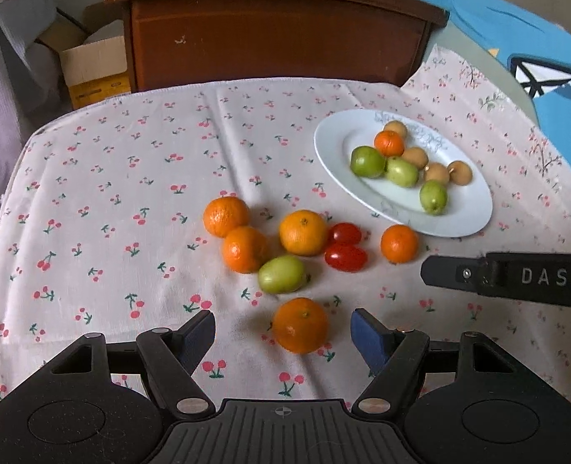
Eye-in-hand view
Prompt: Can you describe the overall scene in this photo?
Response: A black gripper reaches over a table covered with a pale cloth that has a small red print. Small round orange, red and green fruit-like pieces are scattered on the cloth, and more sit in a white dish. Brown wooden furniture and some blue and white patterned fabric are visible at the far edge.

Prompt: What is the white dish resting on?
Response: The printed tablecloth

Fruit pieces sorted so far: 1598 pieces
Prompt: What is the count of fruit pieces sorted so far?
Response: So far, 1598 pieces have been sorted.

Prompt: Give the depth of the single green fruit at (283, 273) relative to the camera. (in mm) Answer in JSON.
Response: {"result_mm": 186}

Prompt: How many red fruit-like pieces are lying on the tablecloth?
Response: There are two red pieces on the tablecloth.

